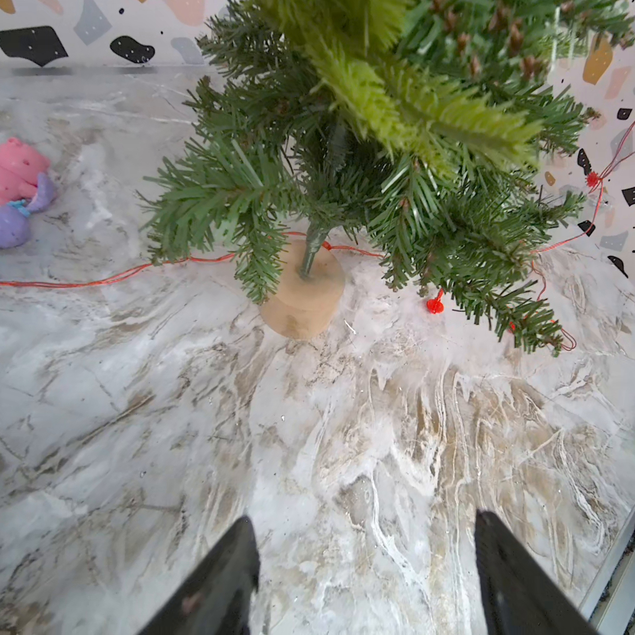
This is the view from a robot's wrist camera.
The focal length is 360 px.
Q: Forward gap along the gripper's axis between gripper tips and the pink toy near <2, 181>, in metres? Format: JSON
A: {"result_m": 0.247}
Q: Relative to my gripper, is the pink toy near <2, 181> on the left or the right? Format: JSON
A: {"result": "left"}
